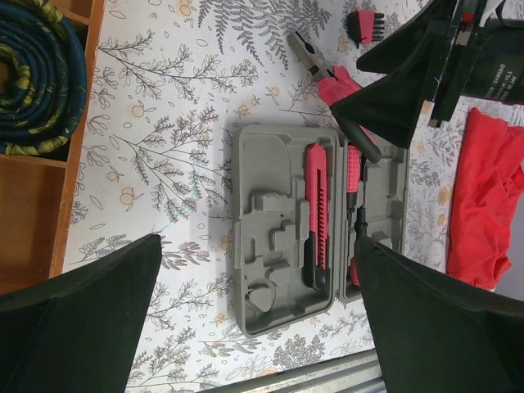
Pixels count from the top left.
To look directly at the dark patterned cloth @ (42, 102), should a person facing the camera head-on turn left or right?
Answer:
right
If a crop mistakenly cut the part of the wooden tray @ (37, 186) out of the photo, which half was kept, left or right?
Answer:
right
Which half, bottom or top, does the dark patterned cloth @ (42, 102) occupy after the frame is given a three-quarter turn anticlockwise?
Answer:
top
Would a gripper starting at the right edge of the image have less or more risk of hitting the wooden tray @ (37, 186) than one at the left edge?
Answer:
less
